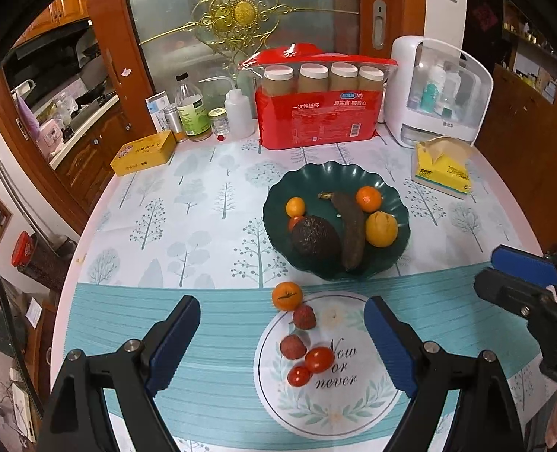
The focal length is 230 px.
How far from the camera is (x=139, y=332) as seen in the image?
0.28 m

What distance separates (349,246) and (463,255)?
0.771 feet

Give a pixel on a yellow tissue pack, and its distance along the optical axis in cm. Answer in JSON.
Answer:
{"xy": [442, 164], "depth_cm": 36.9}

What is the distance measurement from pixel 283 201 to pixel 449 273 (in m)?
0.31

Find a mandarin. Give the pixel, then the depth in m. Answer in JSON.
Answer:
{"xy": [287, 295], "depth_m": 0.270}

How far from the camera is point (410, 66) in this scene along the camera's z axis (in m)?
0.33

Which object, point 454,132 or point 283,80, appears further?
point 454,132

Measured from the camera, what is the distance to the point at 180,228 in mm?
392

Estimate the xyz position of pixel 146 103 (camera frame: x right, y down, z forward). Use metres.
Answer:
(-0.398, -0.378, 0.536)

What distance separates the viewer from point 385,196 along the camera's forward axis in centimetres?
37.8

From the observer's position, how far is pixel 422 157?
394 millimetres

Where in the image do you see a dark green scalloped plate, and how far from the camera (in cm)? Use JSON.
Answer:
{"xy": [277, 205], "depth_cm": 38.0}

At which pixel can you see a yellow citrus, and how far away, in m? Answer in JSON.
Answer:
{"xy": [381, 228], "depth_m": 0.300}

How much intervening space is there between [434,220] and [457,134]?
0.865ft

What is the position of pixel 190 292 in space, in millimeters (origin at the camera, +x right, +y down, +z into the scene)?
(-132, 100, 316)

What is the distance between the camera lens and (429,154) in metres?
0.39

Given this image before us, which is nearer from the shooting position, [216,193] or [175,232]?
[175,232]

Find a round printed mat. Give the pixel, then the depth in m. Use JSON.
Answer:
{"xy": [329, 398], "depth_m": 0.216}

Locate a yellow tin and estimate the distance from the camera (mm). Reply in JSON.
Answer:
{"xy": [143, 153], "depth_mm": 496}

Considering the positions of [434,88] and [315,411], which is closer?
[315,411]

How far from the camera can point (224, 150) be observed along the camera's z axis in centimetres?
52.6

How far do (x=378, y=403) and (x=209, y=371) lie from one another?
22.4 cm

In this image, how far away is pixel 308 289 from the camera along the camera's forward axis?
0.31 m
